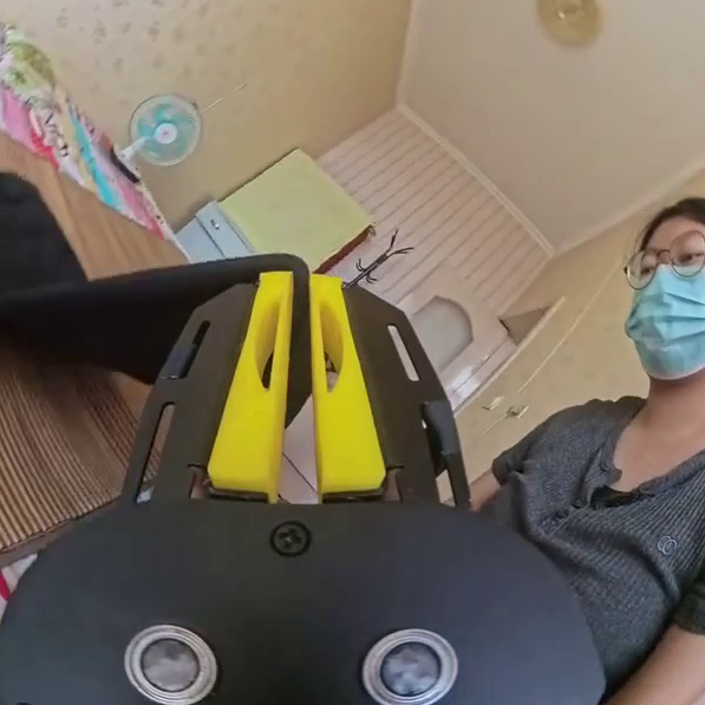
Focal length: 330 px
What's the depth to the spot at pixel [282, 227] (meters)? Depth: 2.263 m.
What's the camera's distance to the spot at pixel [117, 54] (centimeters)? Approximately 78.5 cm.
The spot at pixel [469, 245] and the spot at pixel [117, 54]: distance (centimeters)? Approximately 284.6 cm.
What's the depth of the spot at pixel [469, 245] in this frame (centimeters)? It's about 274.2 cm away.
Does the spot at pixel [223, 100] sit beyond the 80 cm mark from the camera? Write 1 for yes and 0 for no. 1
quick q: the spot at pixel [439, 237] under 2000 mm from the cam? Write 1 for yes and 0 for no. 0
